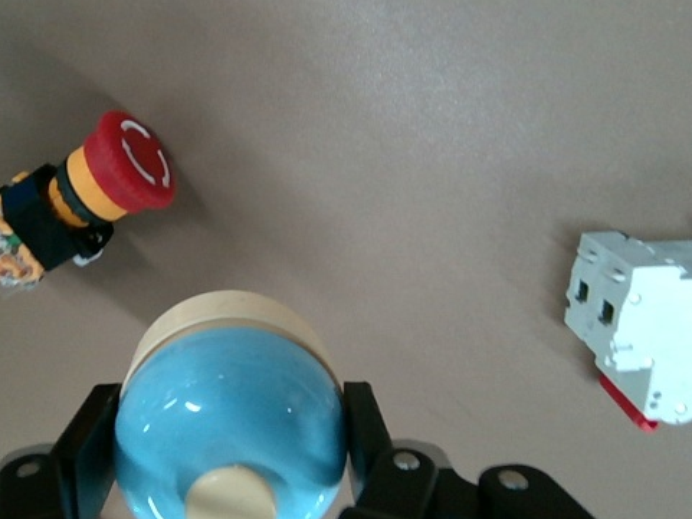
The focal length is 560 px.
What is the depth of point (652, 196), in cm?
22.1
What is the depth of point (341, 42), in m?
0.20
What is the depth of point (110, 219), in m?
0.20
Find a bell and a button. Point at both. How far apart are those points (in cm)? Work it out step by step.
Bell: at (230, 411), depth ≈ 12.2 cm
Button: at (114, 180), depth ≈ 18.3 cm
Gap across the image ≈ 6.8 cm
Depth gap = 18.3 − 12.2 = 6.1 cm
Distance = √(gap across the image² + depth gap²) = √(6.8² + 6.1²) = 9.1 cm
